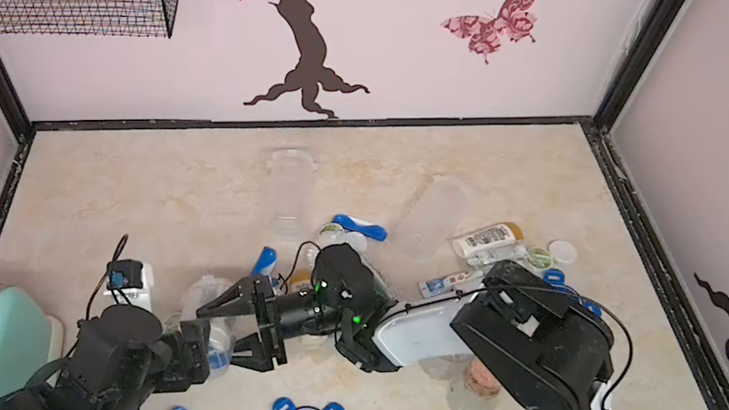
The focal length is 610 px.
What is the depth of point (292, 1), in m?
1.082
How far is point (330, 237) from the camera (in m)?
1.024
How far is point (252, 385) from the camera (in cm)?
90.5
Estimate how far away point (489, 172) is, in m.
1.161
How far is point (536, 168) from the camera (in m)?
1.173
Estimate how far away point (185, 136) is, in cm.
124.6
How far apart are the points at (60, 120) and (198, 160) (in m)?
0.334
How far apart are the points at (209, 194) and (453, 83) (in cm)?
53.2
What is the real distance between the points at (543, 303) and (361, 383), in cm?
40.5
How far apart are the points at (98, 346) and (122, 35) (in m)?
0.521
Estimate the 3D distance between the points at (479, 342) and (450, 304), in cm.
7.6
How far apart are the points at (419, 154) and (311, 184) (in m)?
0.231
